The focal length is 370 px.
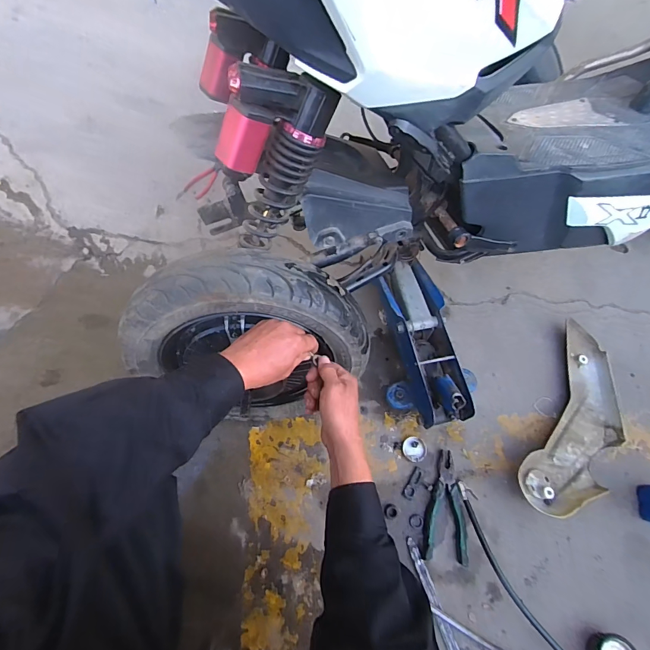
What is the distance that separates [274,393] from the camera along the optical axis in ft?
1.965

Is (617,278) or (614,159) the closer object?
(614,159)

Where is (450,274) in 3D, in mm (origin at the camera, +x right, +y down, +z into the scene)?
(306, -123, 902)

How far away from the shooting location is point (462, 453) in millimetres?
744

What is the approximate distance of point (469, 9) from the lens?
314 millimetres

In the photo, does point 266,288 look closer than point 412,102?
No

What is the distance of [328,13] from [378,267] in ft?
1.374

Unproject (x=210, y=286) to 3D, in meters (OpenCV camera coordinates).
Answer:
(-0.140, -0.047, 0.452)

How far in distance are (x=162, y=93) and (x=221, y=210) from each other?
0.667m

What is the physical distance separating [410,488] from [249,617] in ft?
1.176

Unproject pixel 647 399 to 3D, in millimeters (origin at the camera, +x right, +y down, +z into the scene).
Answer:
(705, 163, 806)

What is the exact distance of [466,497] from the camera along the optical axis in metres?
0.703

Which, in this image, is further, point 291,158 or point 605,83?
point 605,83

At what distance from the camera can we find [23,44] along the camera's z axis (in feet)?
3.862

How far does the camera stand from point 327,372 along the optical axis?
51.2cm

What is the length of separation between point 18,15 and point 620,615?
222.7 cm

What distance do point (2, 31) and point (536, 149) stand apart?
1646mm

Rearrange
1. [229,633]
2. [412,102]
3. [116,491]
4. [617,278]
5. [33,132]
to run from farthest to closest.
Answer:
[33,132] → [617,278] → [229,633] → [412,102] → [116,491]

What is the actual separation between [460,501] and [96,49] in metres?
1.632

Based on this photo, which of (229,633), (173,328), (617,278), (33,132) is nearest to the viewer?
(173,328)

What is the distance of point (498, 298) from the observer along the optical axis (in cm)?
89.0

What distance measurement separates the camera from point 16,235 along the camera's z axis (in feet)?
2.987

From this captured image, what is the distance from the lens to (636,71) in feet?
2.216
